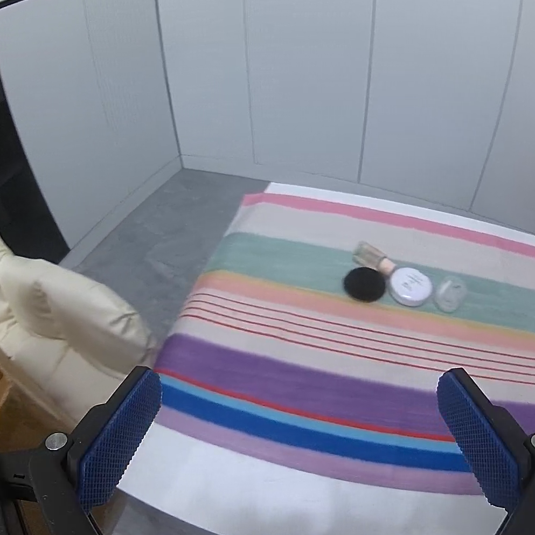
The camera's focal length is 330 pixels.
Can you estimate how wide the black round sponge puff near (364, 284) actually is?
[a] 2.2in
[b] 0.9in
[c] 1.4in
a
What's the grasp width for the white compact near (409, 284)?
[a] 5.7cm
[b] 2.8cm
a
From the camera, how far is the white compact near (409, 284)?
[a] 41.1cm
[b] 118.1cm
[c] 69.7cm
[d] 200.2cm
a
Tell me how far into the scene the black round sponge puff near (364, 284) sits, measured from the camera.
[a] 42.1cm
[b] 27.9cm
a
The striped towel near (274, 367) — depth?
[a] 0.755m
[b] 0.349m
b
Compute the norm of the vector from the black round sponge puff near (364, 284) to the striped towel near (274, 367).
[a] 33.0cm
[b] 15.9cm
b
